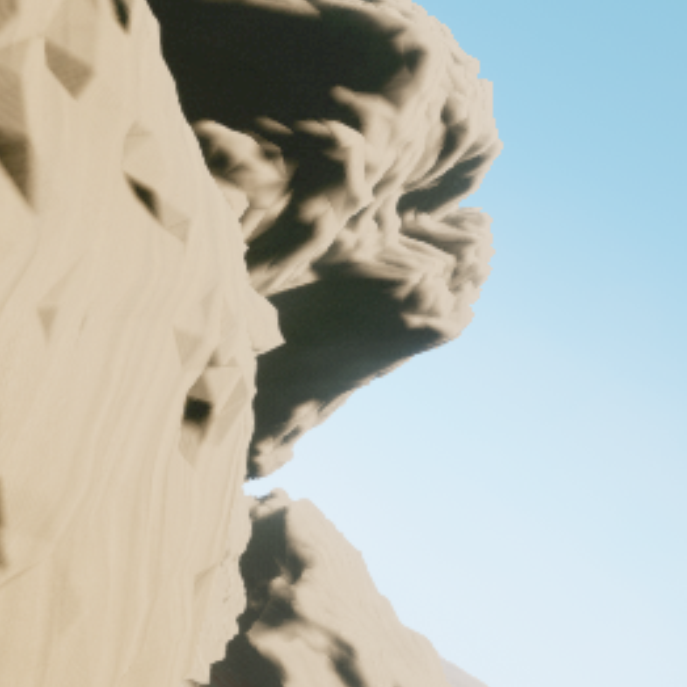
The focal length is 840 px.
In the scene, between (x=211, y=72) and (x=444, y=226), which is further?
(x=444, y=226)

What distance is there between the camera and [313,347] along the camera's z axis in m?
41.1

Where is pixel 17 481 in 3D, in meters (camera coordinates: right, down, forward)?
(-3.62, 1.44, 9.48)

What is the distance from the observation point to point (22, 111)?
9010 mm

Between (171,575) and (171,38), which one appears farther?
(171,38)

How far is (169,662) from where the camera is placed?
44.0ft

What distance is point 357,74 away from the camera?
31.4 meters

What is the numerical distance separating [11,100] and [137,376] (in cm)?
439

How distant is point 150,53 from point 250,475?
37.7 metres

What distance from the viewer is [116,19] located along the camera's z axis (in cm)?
1149

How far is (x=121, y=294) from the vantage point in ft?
35.9

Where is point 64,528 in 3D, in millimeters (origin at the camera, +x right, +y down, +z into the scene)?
(-3480, 2169, 10795)

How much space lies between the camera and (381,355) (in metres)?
44.1

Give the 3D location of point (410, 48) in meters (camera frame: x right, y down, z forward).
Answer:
(2.68, -11.75, 32.00)

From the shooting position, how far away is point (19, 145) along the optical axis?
8.79 meters

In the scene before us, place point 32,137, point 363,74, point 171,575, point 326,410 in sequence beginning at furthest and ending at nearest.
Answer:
point 326,410 > point 363,74 > point 171,575 > point 32,137

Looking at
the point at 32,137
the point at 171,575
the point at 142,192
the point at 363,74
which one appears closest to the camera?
the point at 32,137

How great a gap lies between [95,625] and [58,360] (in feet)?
11.4

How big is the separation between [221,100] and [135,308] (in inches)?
728

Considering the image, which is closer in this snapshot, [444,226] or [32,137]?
[32,137]

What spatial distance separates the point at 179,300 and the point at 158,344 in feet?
2.50

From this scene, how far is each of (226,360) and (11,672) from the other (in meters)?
6.14

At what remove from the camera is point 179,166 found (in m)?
12.2
